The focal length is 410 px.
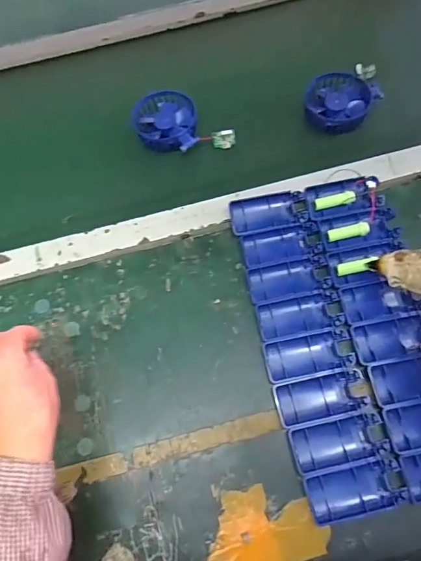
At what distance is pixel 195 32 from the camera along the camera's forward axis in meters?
0.705

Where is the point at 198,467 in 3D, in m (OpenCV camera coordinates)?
(-0.012, 0.193, 0.425)

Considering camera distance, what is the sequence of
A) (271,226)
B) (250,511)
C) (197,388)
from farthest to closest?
(271,226) > (197,388) > (250,511)

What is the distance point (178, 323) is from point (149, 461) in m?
0.152

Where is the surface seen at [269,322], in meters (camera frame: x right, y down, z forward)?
(0.068, 0.048, 0.473)

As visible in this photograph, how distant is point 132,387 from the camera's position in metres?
0.461

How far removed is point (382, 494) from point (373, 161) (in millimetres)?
393

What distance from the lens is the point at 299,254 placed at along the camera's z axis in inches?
19.62

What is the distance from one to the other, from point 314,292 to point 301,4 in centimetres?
55.3

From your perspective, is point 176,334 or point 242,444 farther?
point 176,334

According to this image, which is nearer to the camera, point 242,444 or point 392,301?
point 242,444

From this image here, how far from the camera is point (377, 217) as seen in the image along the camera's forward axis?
1.664ft

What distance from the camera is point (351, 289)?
18.64 inches

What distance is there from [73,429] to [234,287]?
9.46 inches

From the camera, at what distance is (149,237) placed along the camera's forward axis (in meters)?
0.523

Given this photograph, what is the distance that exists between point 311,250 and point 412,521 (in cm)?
29.5

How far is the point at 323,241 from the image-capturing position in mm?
498

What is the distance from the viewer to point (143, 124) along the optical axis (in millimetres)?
578

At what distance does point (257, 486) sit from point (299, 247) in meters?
0.271

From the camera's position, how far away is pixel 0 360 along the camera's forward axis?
0.366 metres

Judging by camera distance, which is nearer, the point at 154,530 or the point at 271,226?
the point at 154,530

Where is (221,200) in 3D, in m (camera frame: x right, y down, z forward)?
(0.014, -0.103, 0.527)

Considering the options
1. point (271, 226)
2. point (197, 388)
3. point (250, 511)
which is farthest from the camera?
point (271, 226)
